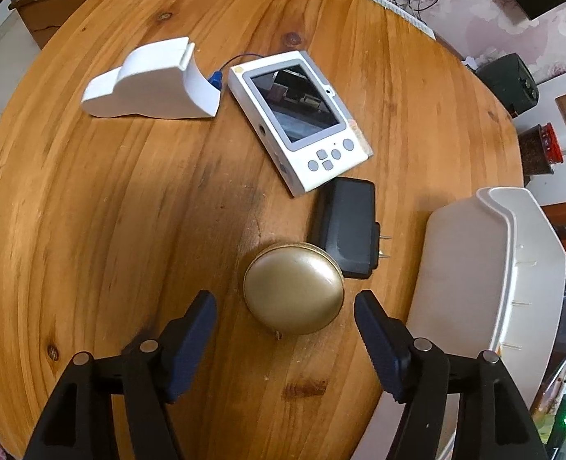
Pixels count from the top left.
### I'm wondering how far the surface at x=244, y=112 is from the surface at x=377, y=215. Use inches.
4.6 in

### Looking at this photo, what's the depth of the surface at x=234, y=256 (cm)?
14.3 cm

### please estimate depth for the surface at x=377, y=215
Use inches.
6.8 in

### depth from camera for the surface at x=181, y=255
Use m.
0.134 m

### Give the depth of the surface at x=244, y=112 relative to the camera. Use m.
0.150 m

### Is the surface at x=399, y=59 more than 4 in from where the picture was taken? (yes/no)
yes

